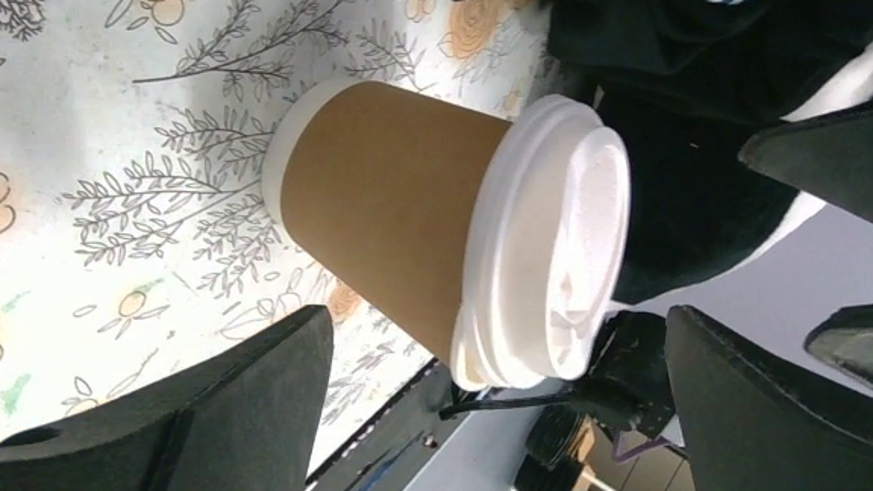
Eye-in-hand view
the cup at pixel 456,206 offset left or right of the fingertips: 1.2 cm to the left
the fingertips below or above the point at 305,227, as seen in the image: below
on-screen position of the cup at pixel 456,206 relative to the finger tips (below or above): above
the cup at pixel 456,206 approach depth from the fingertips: 3.4 cm
